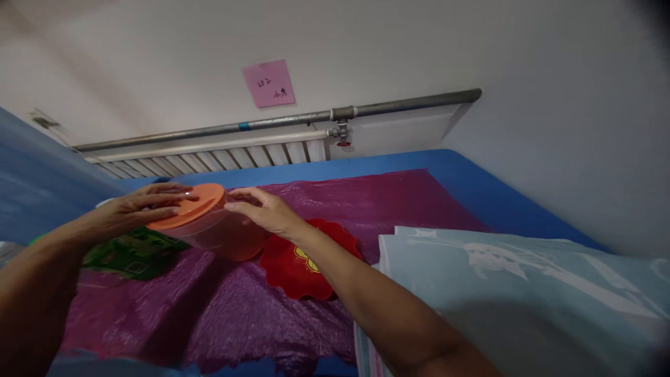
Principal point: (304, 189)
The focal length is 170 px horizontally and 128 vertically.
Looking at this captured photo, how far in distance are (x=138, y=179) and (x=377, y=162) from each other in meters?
1.33

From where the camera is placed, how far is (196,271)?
14.68 inches

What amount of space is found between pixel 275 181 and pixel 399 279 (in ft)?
1.65

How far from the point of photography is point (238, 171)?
31.42 inches

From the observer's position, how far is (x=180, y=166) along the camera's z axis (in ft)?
2.83

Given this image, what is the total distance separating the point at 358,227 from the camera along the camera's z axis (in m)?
0.38

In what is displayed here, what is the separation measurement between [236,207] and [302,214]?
242mm

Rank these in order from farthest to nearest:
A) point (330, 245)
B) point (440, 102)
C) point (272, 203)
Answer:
point (440, 102) → point (272, 203) → point (330, 245)

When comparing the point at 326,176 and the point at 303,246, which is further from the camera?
the point at 326,176

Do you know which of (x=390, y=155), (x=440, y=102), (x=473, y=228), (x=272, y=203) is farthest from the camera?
(x=390, y=155)

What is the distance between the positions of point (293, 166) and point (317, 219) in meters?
0.41

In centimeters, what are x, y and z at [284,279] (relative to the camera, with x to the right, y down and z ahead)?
(-3.6, 21.1, 29.2)

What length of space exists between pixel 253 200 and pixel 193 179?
2.249ft

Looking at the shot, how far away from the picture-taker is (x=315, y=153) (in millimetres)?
695

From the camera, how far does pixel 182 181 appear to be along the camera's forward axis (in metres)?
0.82

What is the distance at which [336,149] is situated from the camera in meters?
0.74

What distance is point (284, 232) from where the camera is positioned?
0.732 feet

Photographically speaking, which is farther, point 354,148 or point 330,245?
point 354,148

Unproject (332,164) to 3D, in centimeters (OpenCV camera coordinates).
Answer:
(11.6, -14.5, 68.6)

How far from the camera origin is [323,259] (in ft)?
0.70

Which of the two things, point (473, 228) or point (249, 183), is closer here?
point (473, 228)

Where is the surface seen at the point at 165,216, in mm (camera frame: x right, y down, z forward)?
(-205, 51, 242)

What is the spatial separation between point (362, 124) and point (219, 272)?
2.514 ft
